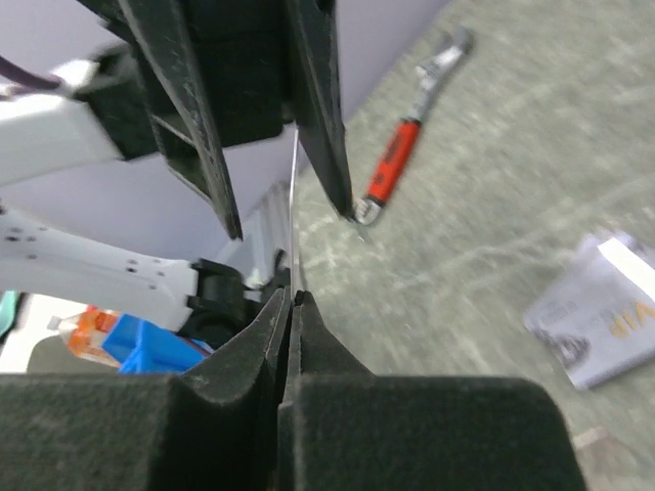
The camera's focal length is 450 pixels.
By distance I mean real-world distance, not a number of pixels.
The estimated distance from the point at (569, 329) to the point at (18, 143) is thirty-nine centimetres.
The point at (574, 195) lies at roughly thirty-five centimetres from the camera.
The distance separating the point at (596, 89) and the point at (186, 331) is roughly forty-four centimetres.
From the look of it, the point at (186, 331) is forty-seven centimetres from the camera.
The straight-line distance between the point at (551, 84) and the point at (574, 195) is twelve centimetres.
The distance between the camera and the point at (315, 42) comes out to seventeen centimetres.
